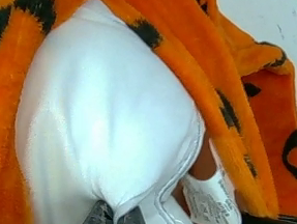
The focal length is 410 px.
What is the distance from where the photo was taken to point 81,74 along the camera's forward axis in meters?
0.151

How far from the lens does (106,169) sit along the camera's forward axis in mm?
139

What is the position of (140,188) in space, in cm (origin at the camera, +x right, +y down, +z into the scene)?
(-0.3, 2.6, 13.8)

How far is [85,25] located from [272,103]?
0.678 feet

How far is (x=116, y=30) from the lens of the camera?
16.8 cm

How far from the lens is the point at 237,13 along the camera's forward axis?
417 millimetres

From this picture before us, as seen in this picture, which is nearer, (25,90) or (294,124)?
(25,90)

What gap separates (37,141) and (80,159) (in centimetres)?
1.7

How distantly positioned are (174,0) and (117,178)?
0.094 m

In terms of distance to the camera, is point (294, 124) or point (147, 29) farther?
point (294, 124)

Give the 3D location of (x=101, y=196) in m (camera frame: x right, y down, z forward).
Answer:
(-0.016, 0.029, 0.138)

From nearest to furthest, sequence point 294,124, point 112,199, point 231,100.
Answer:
point 112,199 → point 231,100 → point 294,124

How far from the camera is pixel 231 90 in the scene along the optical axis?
8.18 inches

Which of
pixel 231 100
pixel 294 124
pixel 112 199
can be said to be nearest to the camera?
pixel 112 199

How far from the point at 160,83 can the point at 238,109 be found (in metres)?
0.062

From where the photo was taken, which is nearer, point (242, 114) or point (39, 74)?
point (39, 74)

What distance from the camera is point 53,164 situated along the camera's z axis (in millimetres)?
143

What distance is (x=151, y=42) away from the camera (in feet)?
0.574

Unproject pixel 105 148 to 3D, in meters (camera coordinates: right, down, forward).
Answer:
(-0.015, 0.013, 0.142)

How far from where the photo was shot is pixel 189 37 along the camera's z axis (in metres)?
0.200

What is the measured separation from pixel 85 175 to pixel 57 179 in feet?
0.035

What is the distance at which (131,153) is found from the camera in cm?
14.4
